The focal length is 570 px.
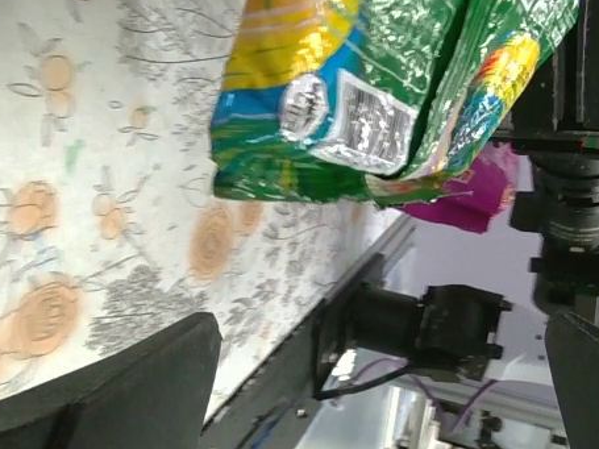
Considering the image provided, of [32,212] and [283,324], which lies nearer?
[32,212]

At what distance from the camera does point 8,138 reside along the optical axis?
18.3 cm

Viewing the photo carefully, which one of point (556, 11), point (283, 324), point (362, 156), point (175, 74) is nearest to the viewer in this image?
point (362, 156)

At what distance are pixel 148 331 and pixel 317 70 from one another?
19.5cm

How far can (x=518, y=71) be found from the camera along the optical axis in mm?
153

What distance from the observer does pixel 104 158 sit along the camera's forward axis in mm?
220

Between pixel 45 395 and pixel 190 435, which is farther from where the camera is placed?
pixel 190 435

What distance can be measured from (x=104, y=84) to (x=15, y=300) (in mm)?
79

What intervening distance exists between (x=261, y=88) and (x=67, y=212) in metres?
0.131

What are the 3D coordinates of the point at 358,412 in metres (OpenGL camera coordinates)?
(0.077, -0.240, -0.709)

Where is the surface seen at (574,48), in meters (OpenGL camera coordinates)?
(0.098, 0.063, -0.190)

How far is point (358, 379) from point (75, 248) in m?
0.454

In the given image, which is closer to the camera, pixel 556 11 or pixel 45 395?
pixel 45 395

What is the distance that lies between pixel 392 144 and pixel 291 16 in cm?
4.2

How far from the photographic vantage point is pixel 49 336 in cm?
21.2

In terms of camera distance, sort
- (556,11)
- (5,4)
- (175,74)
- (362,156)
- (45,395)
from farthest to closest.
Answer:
(175,74) → (5,4) → (556,11) → (362,156) → (45,395)

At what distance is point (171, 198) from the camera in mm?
263

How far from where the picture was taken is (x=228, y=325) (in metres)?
0.337

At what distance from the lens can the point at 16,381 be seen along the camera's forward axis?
0.202m

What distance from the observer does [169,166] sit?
258 mm

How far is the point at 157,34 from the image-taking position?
9.20 inches

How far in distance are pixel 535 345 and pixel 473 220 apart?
0.132 m

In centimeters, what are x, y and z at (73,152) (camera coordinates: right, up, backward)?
(-7.5, 2.4, -20.6)
